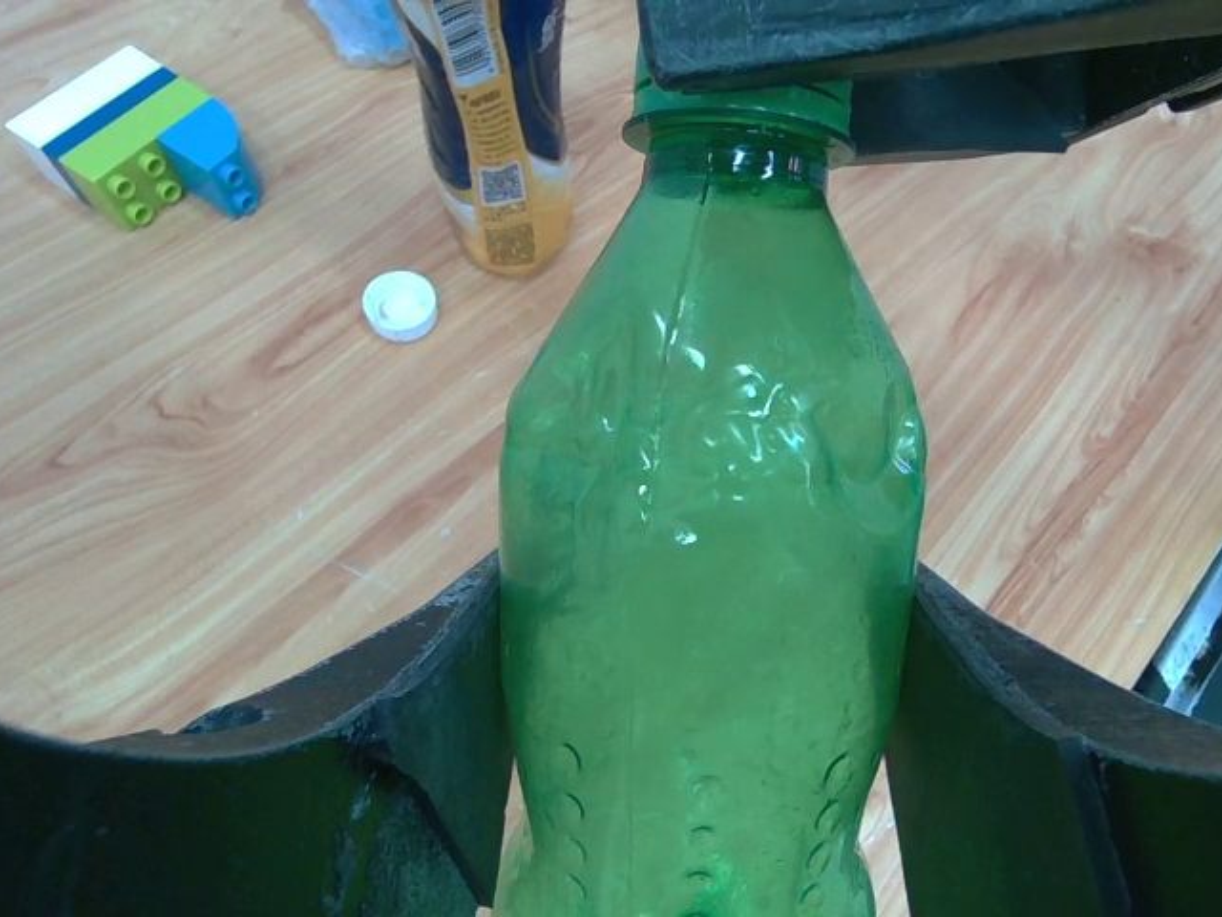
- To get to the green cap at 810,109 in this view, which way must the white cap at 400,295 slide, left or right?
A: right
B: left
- A: right
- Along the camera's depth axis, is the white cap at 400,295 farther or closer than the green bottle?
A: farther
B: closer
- A: farther
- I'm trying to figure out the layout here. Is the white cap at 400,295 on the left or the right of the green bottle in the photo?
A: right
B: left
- B: left
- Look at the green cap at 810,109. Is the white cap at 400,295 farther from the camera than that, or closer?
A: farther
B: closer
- A: farther
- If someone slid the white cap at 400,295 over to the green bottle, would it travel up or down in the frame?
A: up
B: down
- B: down
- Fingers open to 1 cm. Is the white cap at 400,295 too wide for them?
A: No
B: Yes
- B: Yes
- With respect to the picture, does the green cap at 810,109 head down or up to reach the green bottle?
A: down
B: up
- A: down
